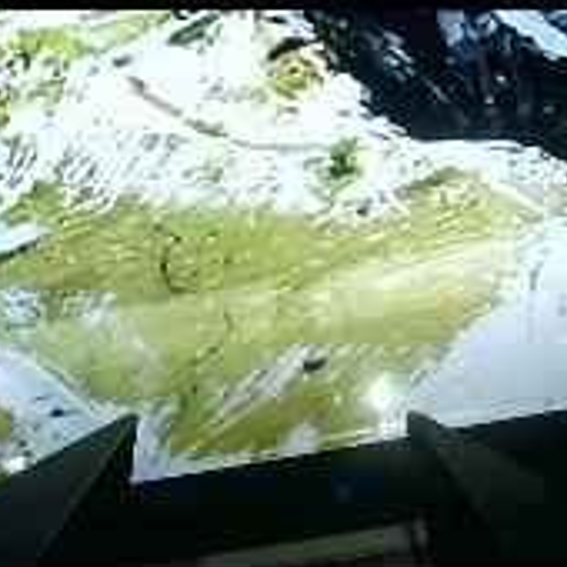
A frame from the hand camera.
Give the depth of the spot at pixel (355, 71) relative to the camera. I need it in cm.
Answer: roughly 19.6cm
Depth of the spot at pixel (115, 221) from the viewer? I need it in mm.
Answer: roughly 206mm
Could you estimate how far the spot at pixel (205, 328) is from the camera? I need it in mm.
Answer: roughly 215mm
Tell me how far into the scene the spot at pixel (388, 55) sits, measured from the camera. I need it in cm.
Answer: roughly 19.6cm
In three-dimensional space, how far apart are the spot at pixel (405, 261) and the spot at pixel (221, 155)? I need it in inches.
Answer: roughly 2.1in
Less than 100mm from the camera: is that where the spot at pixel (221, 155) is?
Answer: no
